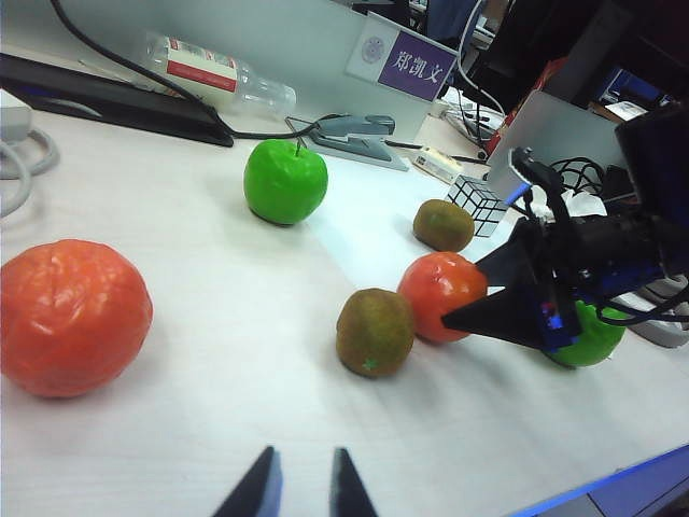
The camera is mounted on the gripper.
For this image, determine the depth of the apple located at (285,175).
17 in.
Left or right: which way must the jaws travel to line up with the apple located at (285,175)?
Left.
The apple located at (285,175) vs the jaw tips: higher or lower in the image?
Higher.
